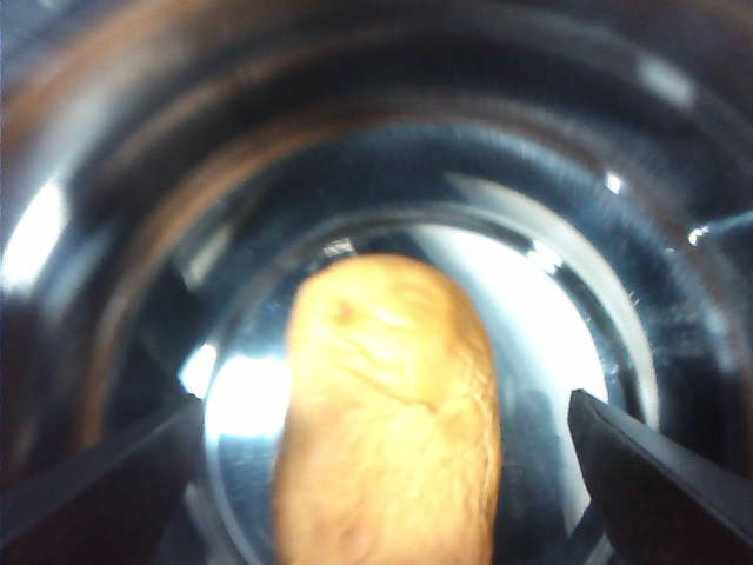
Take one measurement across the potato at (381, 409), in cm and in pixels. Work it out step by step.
Actual size ~ 4.2 cm
Edge pixels: (287, 409), (498, 409)
Apparent size = 498 - 287 = 211 px
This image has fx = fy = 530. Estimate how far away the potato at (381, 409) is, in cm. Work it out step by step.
Distance from the camera = focal length * actual size / apparent size = 530 * 4.2 / 211 = 10.5 cm
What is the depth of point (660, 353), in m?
0.149
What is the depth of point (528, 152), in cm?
14.0
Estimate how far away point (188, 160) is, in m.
0.133
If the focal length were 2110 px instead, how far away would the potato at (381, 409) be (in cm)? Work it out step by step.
Distance from the camera = focal length * actual size / apparent size = 2110 * 4.2 / 211 = 42.0 cm
